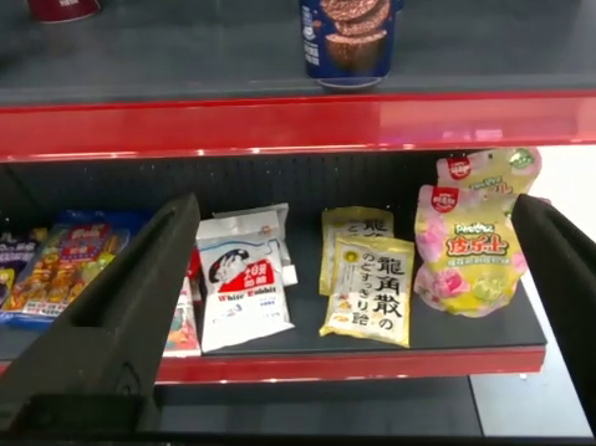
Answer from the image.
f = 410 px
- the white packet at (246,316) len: 20 cm
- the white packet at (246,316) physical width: 11 cm
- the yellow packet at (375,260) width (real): 12 cm
